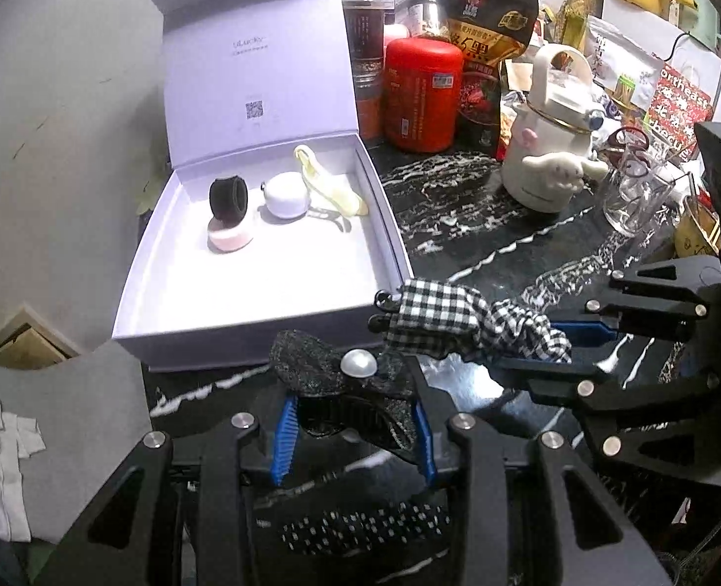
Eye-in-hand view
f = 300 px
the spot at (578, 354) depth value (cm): 20.9
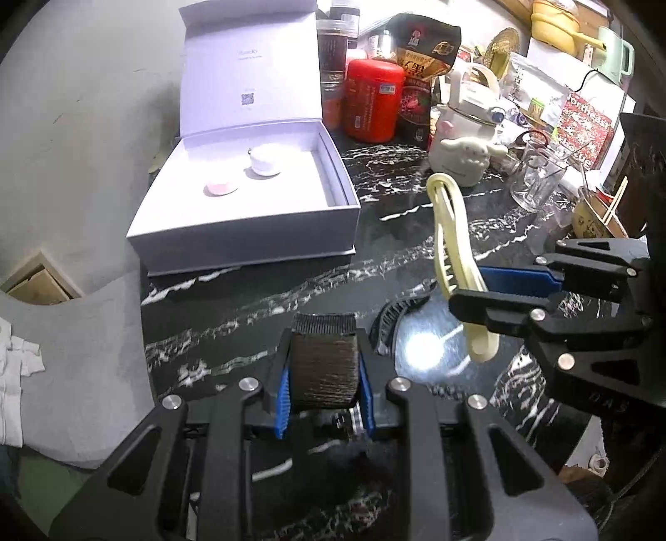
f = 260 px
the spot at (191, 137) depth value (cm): 32.0
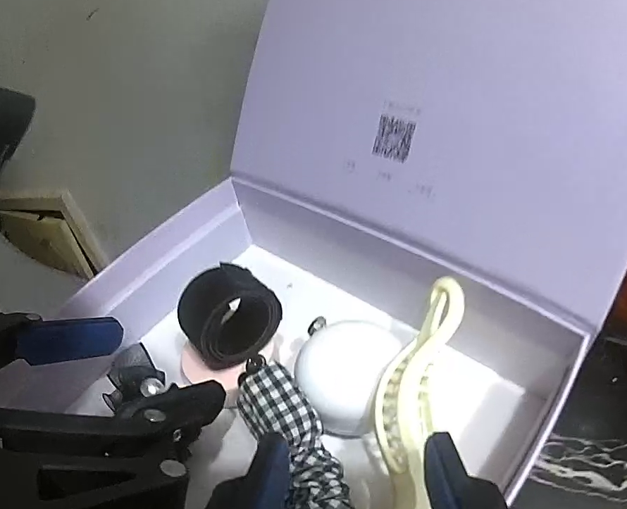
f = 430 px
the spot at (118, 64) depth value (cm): 45.4
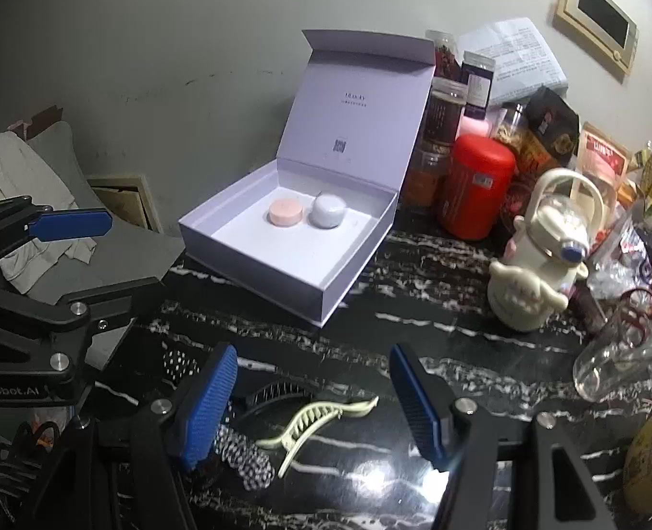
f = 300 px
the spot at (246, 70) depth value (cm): 53.0
